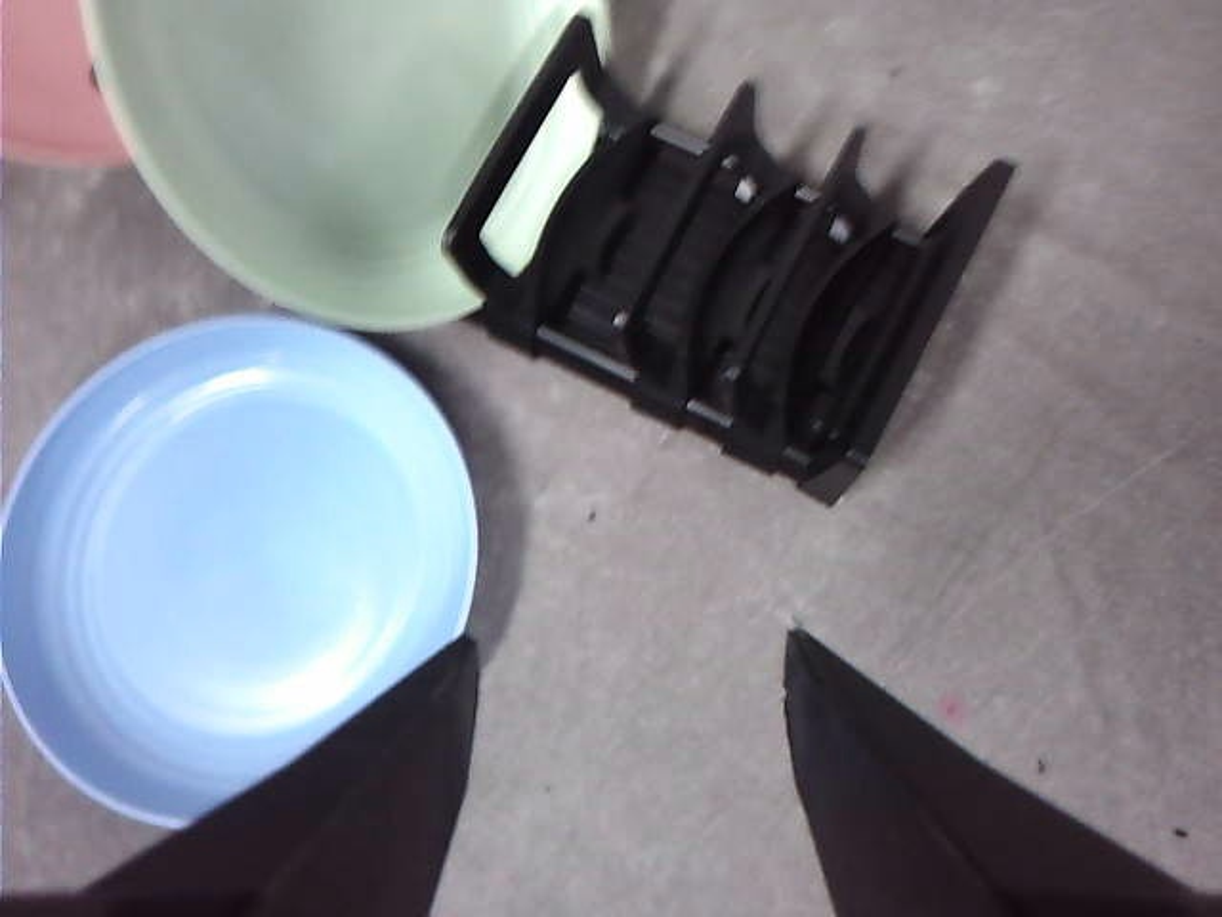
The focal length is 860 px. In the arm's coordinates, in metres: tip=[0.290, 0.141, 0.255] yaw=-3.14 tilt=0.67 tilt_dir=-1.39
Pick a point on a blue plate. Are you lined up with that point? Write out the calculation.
Blue plate: pixel (230, 554)
Spot straight below the gripper: (700, 693)
Gap right in the picture ≈ -0.195 m
Gap up in the picture ≈ 0.054 m
Picture right, in the arm's axes = (cos(yaw), sin(yaw)) = (cos(-3.14), sin(-3.14)) = (-1.000, -0.002)
Picture up, in the arm's axes = (-sin(yaw), cos(yaw)) = (0.002, -1.000)
Move = gap right · picture right + gap up · picture up = -0.195 · (-1.000, -0.002) + 0.054 · (0.002, -1.000) = (0.195, -0.054) m
Goal = tip + move = (0.290, 0.141) + (0.195, -0.054) = (0.485, 0.087) m
Distance to move = √(0.195² + (-0.054)²) = 0.202 m
Lined up (within 0.02 m)? 0.202 ≥ 0.02, so no
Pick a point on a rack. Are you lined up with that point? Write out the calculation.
Rack: pixel (762, 325)
Spot straight below the gripper: (700, 693)
Gap right in the picture ≈ 0.026 m
Gap up in the picture ≈ 0.118 m
Picture right, in the arm's axes = (cos(yaw), sin(yaw)) = (cos(-3.14), sin(-3.14)) = (-1.000, -0.002)
Picture up, in the arm's axes = (-sin(yaw), cos(yaw)) = (0.002, -1.000)
Move = gap right · picture right + gap up · picture up = 0.026 · (-1.000, -0.002) + 0.118 · (0.002, -1.000) = (-0.026, -0.118) m
Goal = tip + move = (0.290, 0.141) + (-0.026, -0.118) = (0.264, 0.023) m
Distance to move = √((-0.026)² + (-0.118)²) = 0.121 m
Lined up (within 0.02 m)? 0.121 ≥ 0.02, so no
